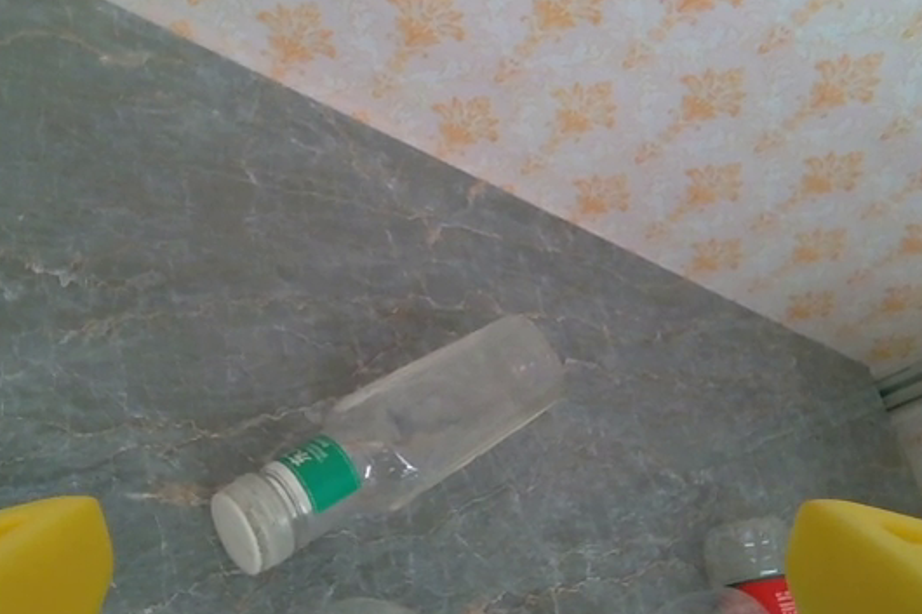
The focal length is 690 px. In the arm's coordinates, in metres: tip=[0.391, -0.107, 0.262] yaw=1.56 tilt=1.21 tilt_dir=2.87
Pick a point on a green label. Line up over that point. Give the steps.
Green label: at (317, 463)
Where the gripper would land: below the image
Offset right in the image ≈ 0.060 m
Offset up in the image ≈ 0.098 m
Image right, in the arm's axes = (cos(yaw), sin(yaw)) = (cos(1.56), sin(1.56)) = (0.011, 1.000)
Image up, in the arm's axes = (-sin(yaw), cos(yaw)) = (-1.000, 0.011)
Move = offset right × image right + offset up × image up = 0.060 × (0.011, 1.000) + 0.098 × (-1.000, 0.011) = (-0.097, 0.061) m
Goal = tip + move = (0.391, -0.107) + (-0.097, 0.061) = (0.294, -0.046) m
Length of the move = √((-0.097)² + 0.061²) = 0.115 m
Lined up to begin with (within 0.02 m)? 0.115 ≥ 0.02, so no
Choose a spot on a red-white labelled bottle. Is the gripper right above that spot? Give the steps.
Red-white labelled bottle: at (747, 553)
Where the gripper would land: below the image
Offset right in the image ≈ 0.365 m
Offset up in the image ≈ 0.108 m
Image right, in the arm's axes = (cos(yaw), sin(yaw)) = (cos(1.56), sin(1.56)) = (0.011, 1.000)
Image up, in the arm's axes = (-sin(yaw), cos(yaw)) = (-1.000, 0.011)
Move = offset right × image right + offset up × image up = 0.365 × (0.011, 1.000) + 0.108 × (-1.000, 0.011) = (-0.104, 0.366) m
Goal = tip + move = (0.391, -0.107) + (-0.104, 0.366) = (0.287, 0.259) m
Length of the move = √((-0.104)² + 0.366²) = 0.380 m
Lined up (within 0.02 m)? 0.380 ≥ 0.02, so no
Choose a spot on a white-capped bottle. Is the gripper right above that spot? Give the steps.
White-capped bottle: at (409, 428)
Where the gripper would land: below the image
Offset right in the image ≈ 0.102 m
Offset up in the image ≈ 0.122 m
Image right, in the arm's axes = (cos(yaw), sin(yaw)) = (cos(1.56), sin(1.56)) = (0.011, 1.000)
Image up, in the arm's axes = (-sin(yaw), cos(yaw)) = (-1.000, 0.011)
Move = offset right × image right + offset up × image up = 0.102 × (0.011, 1.000) + 0.122 × (-1.000, 0.011) = (-0.121, 0.103) m
Goal = tip + move = (0.391, -0.107) + (-0.121, 0.103) = (0.270, -0.004) m
Length of the move = √((-0.121)² + 0.103²) = 0.159 m
Lined up (within 0.02 m)? 0.159 ≥ 0.02, so no
